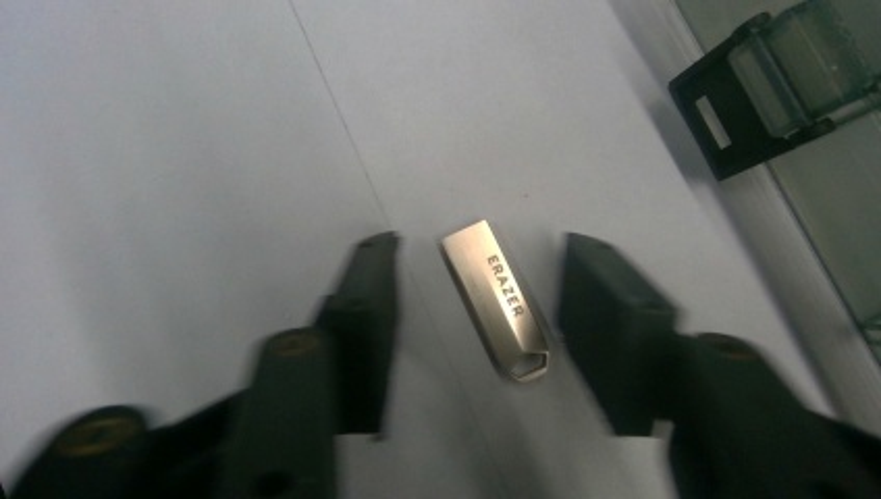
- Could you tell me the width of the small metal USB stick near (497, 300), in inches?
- About 0.5 inches.
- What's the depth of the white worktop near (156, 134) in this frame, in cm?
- Maybe 11.6 centimeters.
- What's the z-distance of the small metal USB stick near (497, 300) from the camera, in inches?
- It's 4.2 inches away.
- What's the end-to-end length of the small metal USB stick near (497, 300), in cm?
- Best guess, 3.8 centimeters.
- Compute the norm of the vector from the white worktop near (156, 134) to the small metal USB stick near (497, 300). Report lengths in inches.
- Roughly 3.8 inches in a straight line.
